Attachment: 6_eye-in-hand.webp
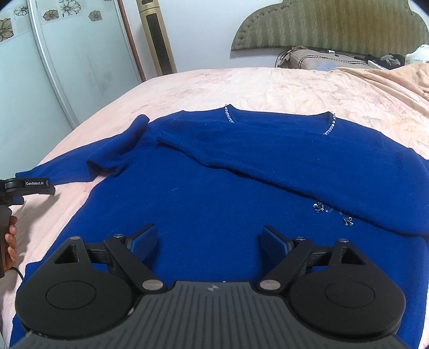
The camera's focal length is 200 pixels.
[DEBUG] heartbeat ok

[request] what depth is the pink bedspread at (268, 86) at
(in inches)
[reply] Seen from the camera, the pink bedspread at (268, 86) lies at a depth of 16.9 inches.
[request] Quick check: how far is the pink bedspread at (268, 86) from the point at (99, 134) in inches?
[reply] The distance of the pink bedspread at (268, 86) from the point at (99, 134) is about 16.3 inches.
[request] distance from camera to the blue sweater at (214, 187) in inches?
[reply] From the viewpoint of this photo, the blue sweater at (214, 187) is 8.5 inches away.
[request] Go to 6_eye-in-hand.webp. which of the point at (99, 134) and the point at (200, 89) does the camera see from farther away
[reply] Comparing the point at (99, 134) with the point at (200, 89), the object at greater depth is the point at (200, 89).
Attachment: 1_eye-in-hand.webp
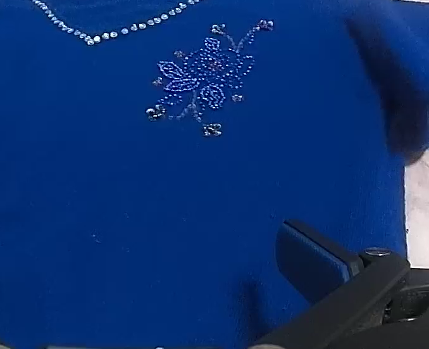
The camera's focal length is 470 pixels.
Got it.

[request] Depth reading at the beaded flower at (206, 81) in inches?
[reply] The distance from the camera to the beaded flower at (206, 81) is 11.2 inches.
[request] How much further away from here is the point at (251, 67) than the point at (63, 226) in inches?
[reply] The point at (251, 67) sits deeper in the scene than the point at (63, 226), by 3.1 inches.
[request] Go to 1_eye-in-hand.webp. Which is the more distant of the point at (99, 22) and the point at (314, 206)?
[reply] Comparing how far the point at (99, 22) and the point at (314, 206) are from the camera, the farther is the point at (99, 22).
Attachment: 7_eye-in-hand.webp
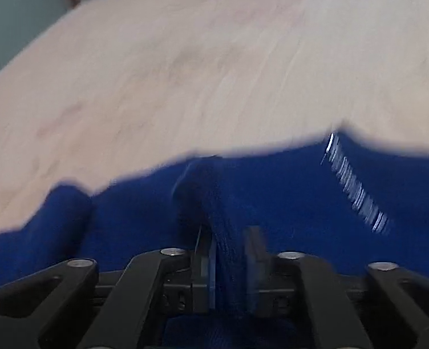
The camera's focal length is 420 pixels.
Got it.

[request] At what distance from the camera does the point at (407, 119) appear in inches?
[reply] The point at (407, 119) has a depth from the camera of 9.7 inches.
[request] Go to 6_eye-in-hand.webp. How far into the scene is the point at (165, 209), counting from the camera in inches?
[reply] In camera coordinates, the point at (165, 209) has a depth of 8.1 inches.
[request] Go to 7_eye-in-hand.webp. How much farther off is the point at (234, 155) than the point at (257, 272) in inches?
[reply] The distance from the camera to the point at (234, 155) exceeds that to the point at (257, 272) by 6.6 inches.
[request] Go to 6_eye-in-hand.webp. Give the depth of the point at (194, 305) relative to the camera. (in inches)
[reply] The distance between the camera and the point at (194, 305) comes out to 1.9 inches.
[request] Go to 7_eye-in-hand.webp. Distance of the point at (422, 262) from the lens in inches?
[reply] The z-distance from the camera to the point at (422, 262) is 6.9 inches.
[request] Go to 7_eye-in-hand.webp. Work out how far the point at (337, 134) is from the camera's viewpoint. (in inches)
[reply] The depth at the point at (337, 134) is 9.9 inches.
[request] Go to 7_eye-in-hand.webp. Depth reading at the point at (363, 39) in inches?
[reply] The camera is separated from the point at (363, 39) by 12.9 inches.
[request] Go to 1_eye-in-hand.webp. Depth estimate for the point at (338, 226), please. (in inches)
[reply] The z-distance from the camera to the point at (338, 226) is 8.3 inches.
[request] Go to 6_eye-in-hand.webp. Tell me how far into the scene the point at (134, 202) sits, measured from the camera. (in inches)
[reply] From where the picture was taken, the point at (134, 202) is about 8.7 inches away.
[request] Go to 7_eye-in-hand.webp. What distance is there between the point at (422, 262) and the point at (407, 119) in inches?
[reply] The direct distance between the point at (422, 262) and the point at (407, 119) works out to 4.2 inches.
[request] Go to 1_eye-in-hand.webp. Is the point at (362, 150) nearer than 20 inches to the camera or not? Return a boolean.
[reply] true
